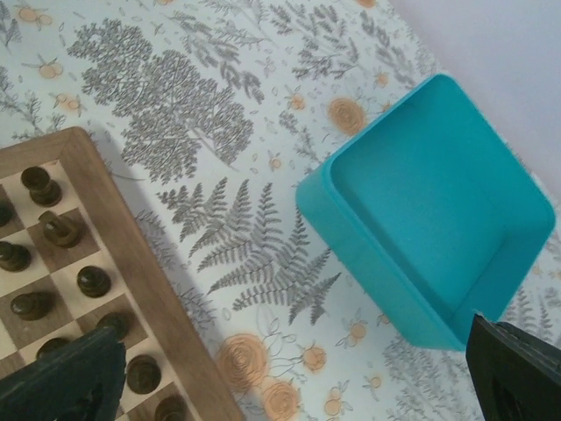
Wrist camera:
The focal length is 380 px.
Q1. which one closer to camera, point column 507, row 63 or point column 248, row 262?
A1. point column 248, row 262

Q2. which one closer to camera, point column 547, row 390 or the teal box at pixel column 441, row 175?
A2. point column 547, row 390

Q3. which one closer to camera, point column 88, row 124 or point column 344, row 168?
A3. point column 88, row 124

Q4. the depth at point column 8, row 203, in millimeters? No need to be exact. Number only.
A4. 227

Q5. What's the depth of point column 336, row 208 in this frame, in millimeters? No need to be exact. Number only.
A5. 273

